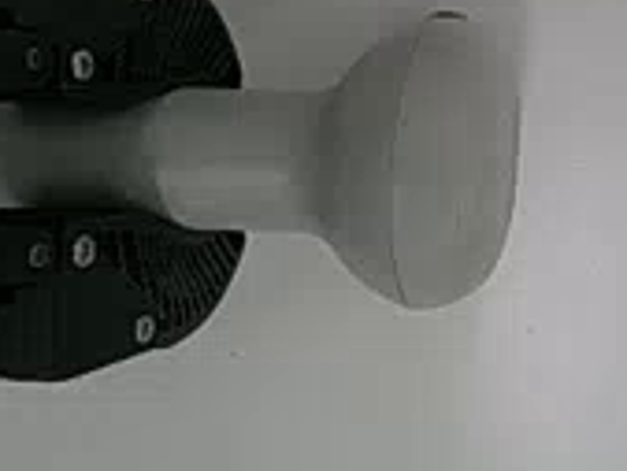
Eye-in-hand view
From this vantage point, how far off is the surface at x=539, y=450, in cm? 29.5 cm
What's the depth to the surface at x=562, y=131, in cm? 25.7 cm
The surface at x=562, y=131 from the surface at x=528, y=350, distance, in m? 0.079 m
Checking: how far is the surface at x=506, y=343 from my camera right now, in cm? 27.7 cm
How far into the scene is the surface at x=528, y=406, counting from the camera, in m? 0.287 m
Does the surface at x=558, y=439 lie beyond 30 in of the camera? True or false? False
